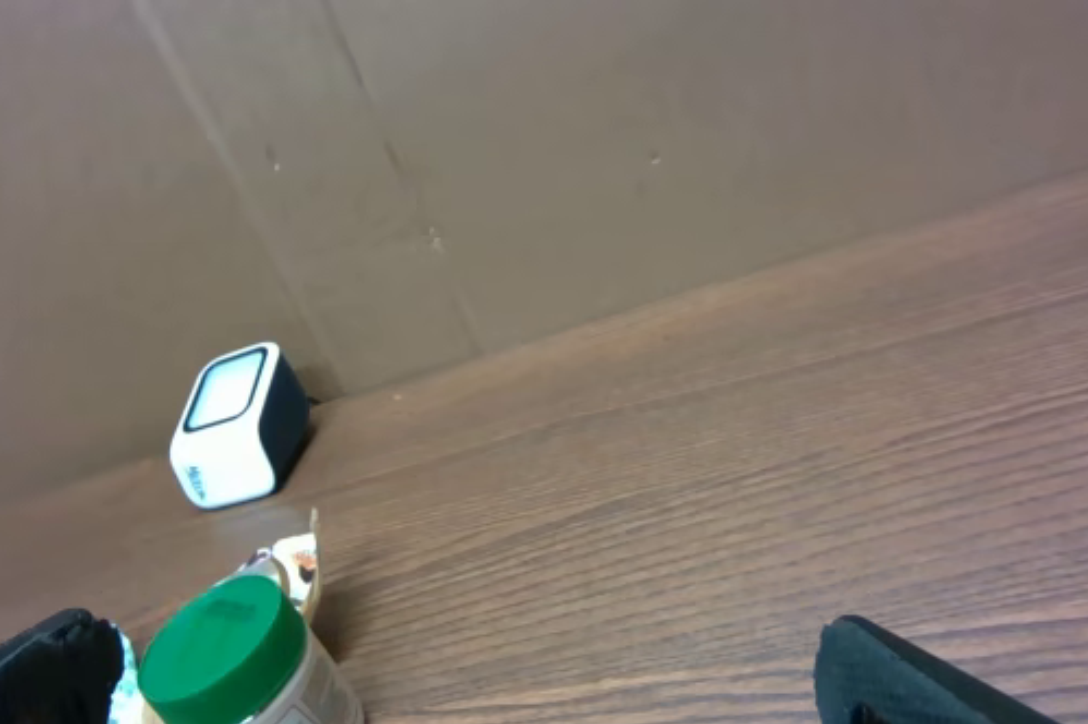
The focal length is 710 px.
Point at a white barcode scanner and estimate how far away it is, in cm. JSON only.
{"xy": [240, 432], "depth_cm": 55.9}
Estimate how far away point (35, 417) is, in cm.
78.3
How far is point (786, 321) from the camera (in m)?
0.49
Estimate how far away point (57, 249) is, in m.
0.67
